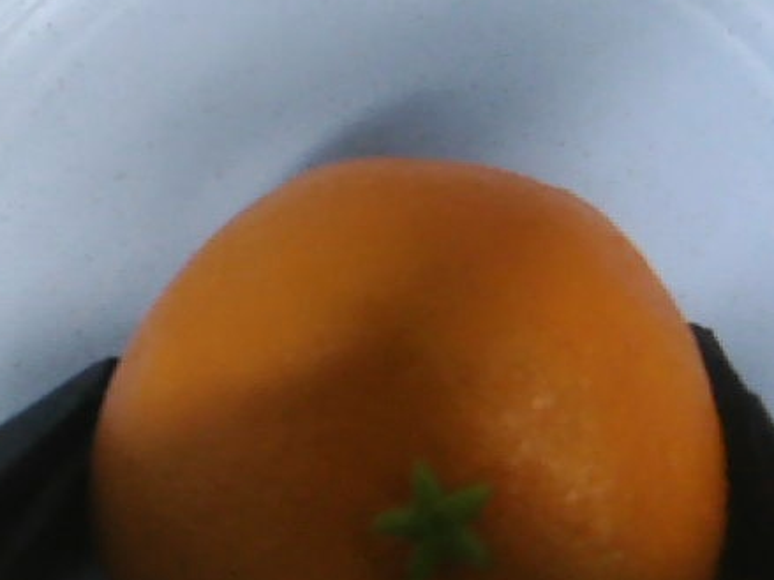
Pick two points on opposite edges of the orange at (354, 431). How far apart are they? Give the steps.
Physical size ≈ 6.8 cm
Edge pixels: (97, 431), (718, 431)
Apparent size = 718 − 97 = 621 px
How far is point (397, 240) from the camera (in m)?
0.088
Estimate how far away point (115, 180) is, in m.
0.151
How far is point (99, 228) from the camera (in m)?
0.150
